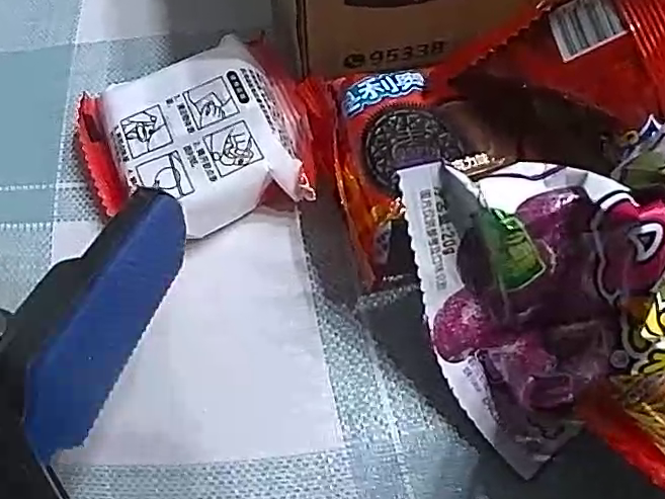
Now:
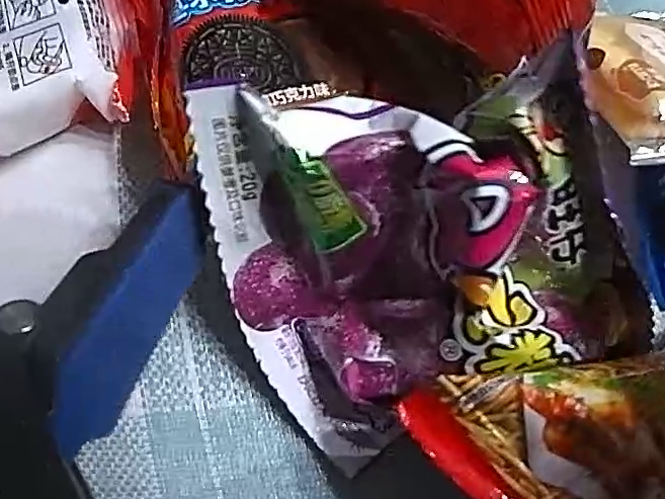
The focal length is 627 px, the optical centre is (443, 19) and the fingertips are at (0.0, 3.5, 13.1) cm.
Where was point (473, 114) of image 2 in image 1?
[626, 168]
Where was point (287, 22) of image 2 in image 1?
[447, 105]
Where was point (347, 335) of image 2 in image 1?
[528, 358]
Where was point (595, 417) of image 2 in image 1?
out of view
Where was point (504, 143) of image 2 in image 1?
[656, 189]
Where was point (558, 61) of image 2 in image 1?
out of view
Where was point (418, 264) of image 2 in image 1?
[588, 293]
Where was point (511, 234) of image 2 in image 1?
out of view
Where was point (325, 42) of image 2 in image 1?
[481, 118]
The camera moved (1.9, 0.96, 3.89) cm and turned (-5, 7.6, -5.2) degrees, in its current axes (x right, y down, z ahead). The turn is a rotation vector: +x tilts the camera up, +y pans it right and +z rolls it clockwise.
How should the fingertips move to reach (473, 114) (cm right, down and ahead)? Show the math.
In image 1: (626, 168)
Lens distortion: too large to triangulate
Depth by eye ≈ 15.5 cm
Right of the camera = (x - centre x) · depth / focal length = (473 - 443) · 15.5 / 627 = 0.7 cm
Down from the camera = (y - centre y) · depth / focal length = (114 - 19) · 15.5 / 627 = 2.3 cm
From the fingertips = (right, down, depth) - fingertips = (0.7, 2.3, 15.5) - (0.0, 3.5, 13.1) = (0.7, -1.2, 2.4) cm
Between the fingers? no
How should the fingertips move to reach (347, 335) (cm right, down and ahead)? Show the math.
In image 1: (528, 358)
Lens distortion: too large to triangulate
Depth by eye ≈ 15.4 cm
Right of the camera ≈ -2.6 cm
Down from the camera ≈ 8.6 cm
From the fingertips = (right, down, depth) - fingertips = (-2.6, 8.6, 15.4) - (0.0, 3.5, 13.1) = (-2.6, 5.1, 2.3) cm
Between the fingers? no
